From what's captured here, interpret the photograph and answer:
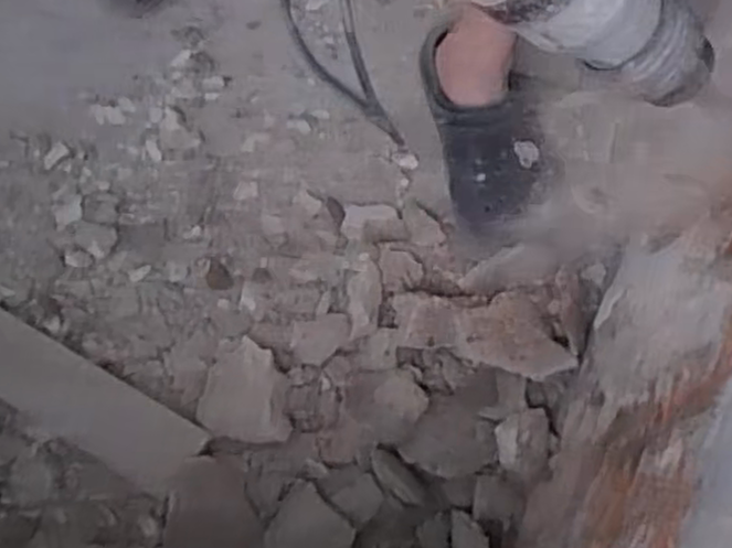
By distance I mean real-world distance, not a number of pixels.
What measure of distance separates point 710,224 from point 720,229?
1.0cm

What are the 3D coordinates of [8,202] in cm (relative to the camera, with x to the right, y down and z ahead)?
(-37.2, -7.5, 87.8)

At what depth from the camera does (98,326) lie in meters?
0.834

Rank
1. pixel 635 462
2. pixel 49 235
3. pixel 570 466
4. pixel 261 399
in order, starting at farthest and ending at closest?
pixel 49 235, pixel 261 399, pixel 570 466, pixel 635 462

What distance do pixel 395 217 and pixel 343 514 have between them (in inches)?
11.81

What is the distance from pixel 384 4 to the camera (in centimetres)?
95.3

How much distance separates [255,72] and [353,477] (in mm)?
450

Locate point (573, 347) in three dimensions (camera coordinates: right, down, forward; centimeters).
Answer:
(19.3, 6.8, 79.1)

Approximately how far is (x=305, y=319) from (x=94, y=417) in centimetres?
21.7

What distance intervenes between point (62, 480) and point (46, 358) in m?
0.117

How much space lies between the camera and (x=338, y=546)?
2.394 feet

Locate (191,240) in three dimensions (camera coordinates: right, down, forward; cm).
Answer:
(-17.9, -3.5, 86.7)

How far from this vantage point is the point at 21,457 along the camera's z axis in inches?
30.73

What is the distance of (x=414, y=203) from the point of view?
87.4 centimetres

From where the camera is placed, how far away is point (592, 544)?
1.793ft

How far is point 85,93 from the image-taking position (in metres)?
0.928

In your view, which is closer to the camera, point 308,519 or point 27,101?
point 308,519

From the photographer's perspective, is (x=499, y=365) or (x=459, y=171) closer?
(x=499, y=365)

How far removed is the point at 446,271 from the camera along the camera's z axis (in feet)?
2.802

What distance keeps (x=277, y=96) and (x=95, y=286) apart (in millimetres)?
279

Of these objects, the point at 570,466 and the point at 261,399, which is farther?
the point at 261,399

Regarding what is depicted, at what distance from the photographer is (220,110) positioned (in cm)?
91.3

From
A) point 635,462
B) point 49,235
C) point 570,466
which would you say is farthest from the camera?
point 49,235
